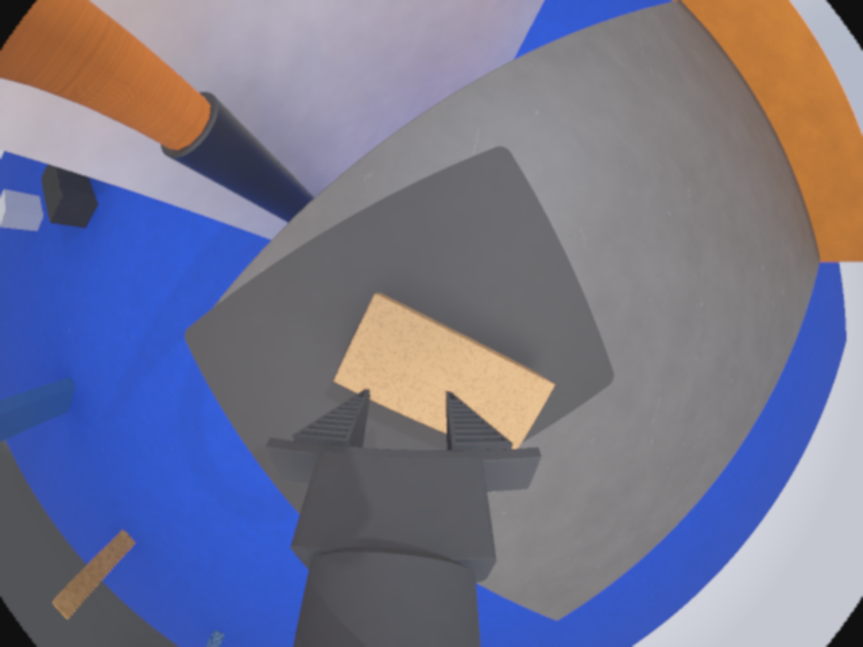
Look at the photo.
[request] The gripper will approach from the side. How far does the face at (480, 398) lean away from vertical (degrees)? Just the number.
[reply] 90
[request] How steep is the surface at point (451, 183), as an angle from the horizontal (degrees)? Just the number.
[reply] 0
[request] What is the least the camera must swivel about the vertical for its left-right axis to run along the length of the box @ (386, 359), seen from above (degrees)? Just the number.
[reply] 27
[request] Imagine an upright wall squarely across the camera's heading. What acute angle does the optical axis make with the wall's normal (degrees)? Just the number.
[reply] 83
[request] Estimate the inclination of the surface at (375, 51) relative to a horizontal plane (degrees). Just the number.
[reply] 90
